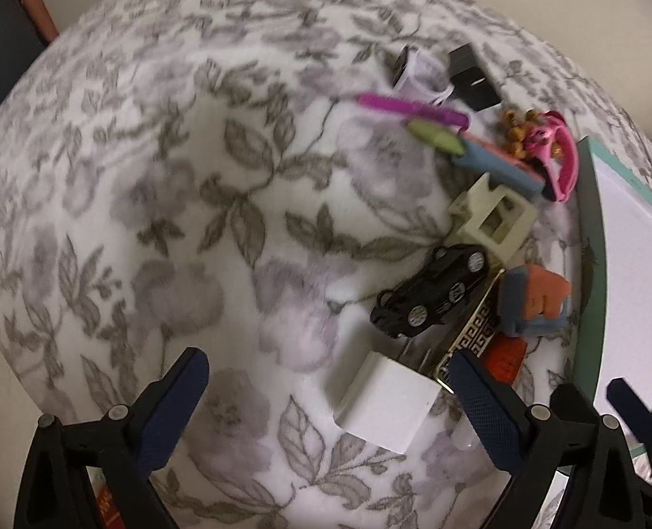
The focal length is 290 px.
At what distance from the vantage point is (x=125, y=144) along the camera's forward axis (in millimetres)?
182

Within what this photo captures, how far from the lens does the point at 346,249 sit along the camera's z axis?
0.170m

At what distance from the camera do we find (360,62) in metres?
0.208

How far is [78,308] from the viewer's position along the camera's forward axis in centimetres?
15.3

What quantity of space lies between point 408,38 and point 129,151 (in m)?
0.276

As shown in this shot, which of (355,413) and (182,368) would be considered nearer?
(182,368)

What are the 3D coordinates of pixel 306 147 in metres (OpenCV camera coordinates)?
(-0.013, -0.078, 0.184)

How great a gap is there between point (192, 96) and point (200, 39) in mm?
98

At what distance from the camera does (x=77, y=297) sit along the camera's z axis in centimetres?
15.4

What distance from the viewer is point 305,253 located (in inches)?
6.63

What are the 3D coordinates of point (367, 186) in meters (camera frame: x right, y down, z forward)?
(0.026, -0.050, 0.180)

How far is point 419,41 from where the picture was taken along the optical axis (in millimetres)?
221

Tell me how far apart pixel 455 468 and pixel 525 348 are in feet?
0.291

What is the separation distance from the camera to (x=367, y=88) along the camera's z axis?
20.0 centimetres

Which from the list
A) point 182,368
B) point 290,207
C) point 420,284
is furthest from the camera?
point 290,207

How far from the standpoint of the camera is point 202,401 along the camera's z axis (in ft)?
0.478

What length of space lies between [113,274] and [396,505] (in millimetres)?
238

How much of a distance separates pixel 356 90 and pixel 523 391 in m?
0.253

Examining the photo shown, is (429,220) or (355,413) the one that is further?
(429,220)

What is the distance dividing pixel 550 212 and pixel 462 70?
0.132 m

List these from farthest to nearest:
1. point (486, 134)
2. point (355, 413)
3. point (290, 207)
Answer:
point (486, 134) → point (290, 207) → point (355, 413)

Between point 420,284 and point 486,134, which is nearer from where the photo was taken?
point 420,284

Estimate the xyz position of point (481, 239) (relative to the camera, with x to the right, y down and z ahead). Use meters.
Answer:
(0.088, -0.014, 0.149)
